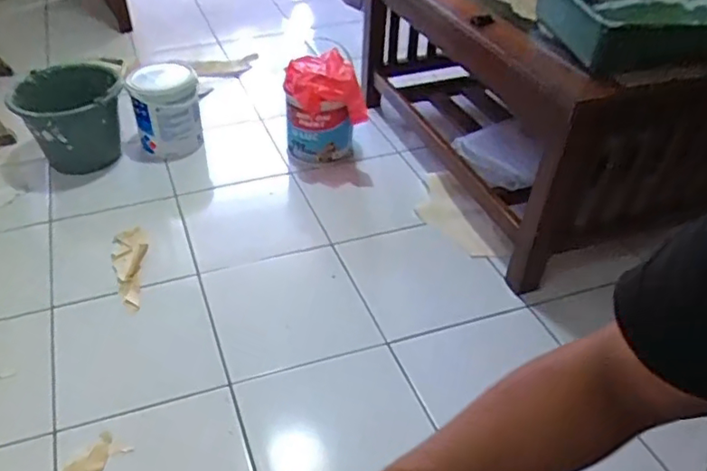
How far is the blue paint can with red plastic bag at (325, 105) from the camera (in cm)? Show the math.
Endpoints: (326, 51), (325, 163)
Real span ≈ 26.9 cm
Span in pixels = √((326 − 325)² + (163 − 51)²) = 112 px
Focal length ≈ 580 px
Distance from the camera = focal length × real span / span in pixels = 580 × 26.9 / 112 = 139.3 cm
